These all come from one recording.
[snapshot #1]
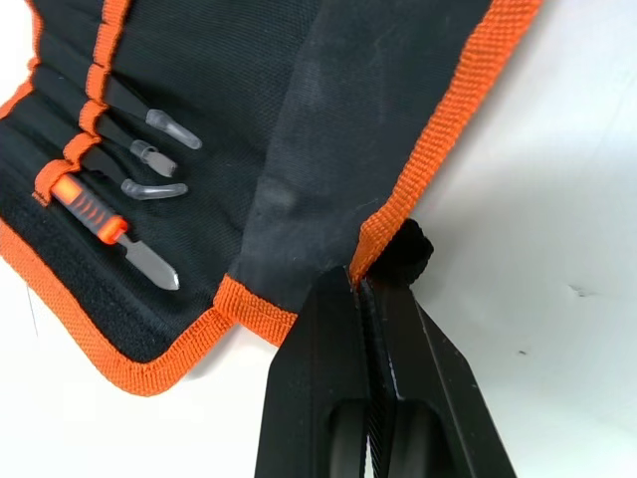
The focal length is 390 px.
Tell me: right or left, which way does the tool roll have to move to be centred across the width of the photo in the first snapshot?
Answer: right
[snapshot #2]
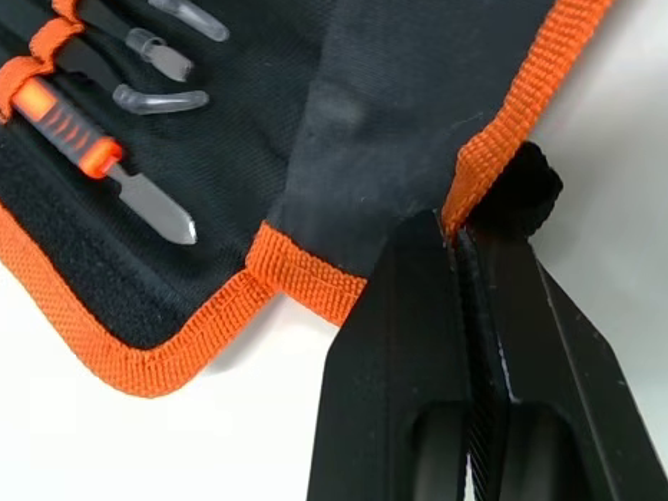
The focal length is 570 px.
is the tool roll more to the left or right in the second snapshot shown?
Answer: left
